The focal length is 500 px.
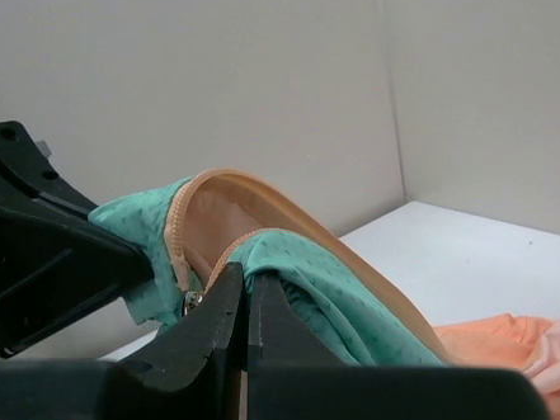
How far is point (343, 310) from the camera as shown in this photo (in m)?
0.138

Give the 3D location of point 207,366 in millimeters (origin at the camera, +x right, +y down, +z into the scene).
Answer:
(-11, 23, 73)

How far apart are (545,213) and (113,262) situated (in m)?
0.773

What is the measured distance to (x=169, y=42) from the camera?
713 mm

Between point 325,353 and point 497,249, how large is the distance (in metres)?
0.778

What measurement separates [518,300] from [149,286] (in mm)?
596

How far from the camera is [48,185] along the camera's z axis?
218mm

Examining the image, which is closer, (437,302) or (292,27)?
(437,302)

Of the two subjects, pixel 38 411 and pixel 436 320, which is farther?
pixel 436 320

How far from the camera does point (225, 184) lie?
0.586ft

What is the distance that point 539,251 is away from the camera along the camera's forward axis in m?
0.750

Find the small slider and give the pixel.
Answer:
[191, 302]

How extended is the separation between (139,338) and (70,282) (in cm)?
63.0

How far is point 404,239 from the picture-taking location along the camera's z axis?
888mm

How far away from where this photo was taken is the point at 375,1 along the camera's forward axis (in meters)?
0.905

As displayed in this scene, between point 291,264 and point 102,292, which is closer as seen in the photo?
point 291,264

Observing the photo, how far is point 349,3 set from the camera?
0.874m

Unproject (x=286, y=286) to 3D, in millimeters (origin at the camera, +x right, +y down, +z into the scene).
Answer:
(2, 20, 130)
